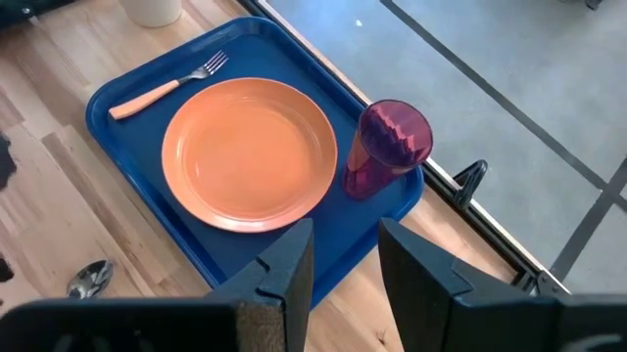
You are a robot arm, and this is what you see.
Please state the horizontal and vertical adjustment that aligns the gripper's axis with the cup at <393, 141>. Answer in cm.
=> In the tool frame, pointing the fingers straight at the cup at <393, 141> calls for a shift of 7.2 cm right and 3.3 cm down.
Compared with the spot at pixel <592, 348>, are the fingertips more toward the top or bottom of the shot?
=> The fingertips are closer to the top edge than the spot at pixel <592, 348>.
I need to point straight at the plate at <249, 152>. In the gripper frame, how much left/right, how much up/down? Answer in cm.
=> Move the gripper 12.0 cm left and 8.1 cm down.
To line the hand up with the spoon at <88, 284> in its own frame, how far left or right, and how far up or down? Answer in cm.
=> The in-plane displacement from the gripper axis to the spoon at <88, 284> amounts to 30.2 cm left and 20.9 cm down.
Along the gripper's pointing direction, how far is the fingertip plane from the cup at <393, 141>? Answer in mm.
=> Approximately 257 mm.
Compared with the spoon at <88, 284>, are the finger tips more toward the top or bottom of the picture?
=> The finger tips are closer to the top edge than the spoon at <88, 284>.
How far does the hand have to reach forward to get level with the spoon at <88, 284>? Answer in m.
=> Approximately 0.227 m.
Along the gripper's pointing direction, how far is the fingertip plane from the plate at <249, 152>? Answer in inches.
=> 14.9 in along the approach axis.
